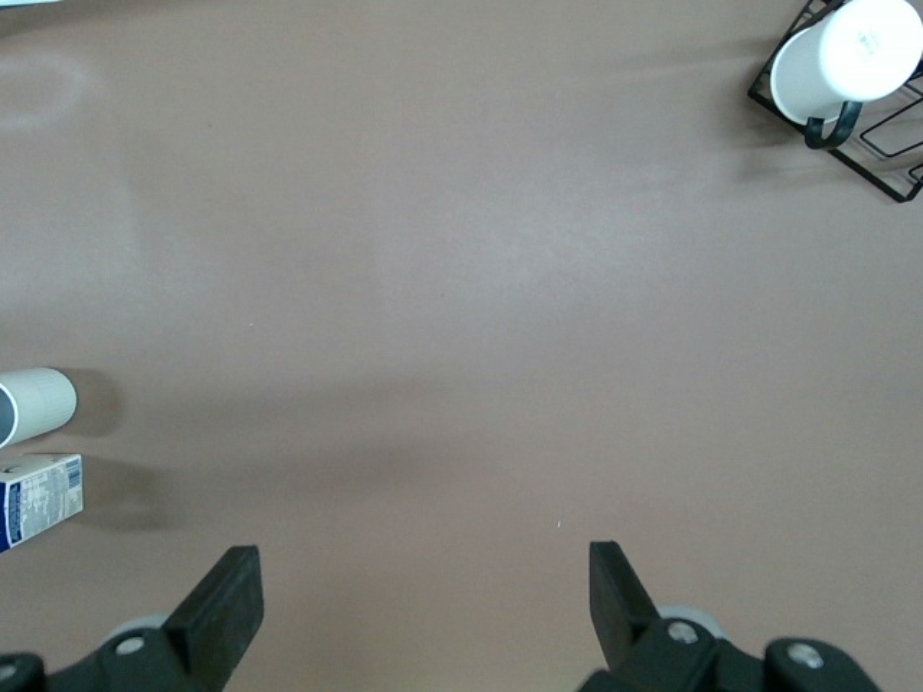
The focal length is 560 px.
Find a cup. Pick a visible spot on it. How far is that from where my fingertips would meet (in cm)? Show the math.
Where the fingertips would meet: at (428, 551), depth ≈ 16.4 cm
Cup: at (36, 397), depth ≈ 59.4 cm
Forward = object depth - fingertip depth = 59.4 - 16.4 = 43.0 cm
Right of the fingertips ≈ -45.0 cm
Down from the fingertips ≈ -0.7 cm
Straight-line distance = √(forward² + right² + down²) = √(43.0² + (-45.0)² + (-0.7)²) = 62.2 cm
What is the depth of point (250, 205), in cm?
64.6
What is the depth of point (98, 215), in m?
0.65
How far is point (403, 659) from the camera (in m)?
0.70
